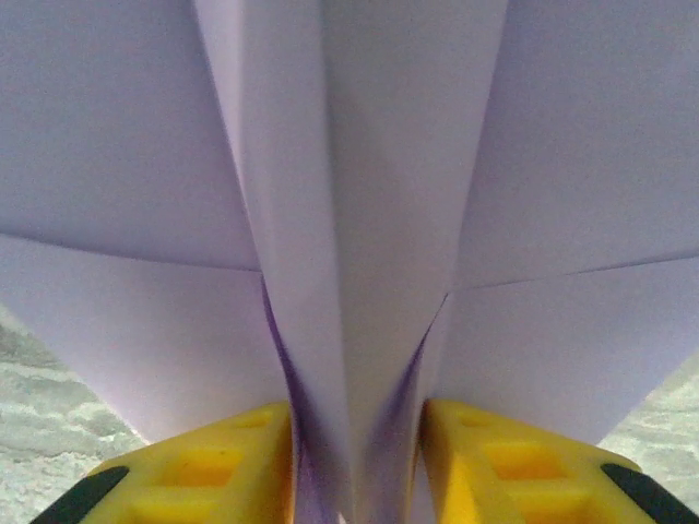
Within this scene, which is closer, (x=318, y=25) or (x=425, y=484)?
(x=318, y=25)

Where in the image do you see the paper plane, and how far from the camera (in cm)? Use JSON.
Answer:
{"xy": [371, 219], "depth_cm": 7.5}

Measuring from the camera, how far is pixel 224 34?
0.069 meters

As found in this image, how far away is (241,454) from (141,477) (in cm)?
1.5

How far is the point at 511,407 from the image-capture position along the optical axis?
8.8 cm

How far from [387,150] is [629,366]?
2.53 inches

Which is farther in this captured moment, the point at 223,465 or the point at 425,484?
the point at 425,484

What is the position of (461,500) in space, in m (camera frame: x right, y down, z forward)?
(0.017, 0.037, 0.066)

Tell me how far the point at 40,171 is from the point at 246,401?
61 mm

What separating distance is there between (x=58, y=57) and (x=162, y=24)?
0.063 feet

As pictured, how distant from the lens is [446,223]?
0.080 m

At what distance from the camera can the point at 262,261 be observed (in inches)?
3.31

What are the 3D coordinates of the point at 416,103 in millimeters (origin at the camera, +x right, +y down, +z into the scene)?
(10, -27, 71)

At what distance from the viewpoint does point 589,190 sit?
0.077m

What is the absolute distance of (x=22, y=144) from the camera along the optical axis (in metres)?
0.079

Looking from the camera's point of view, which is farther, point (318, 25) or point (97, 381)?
point (97, 381)

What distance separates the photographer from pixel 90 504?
56mm

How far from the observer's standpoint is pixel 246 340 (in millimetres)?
88
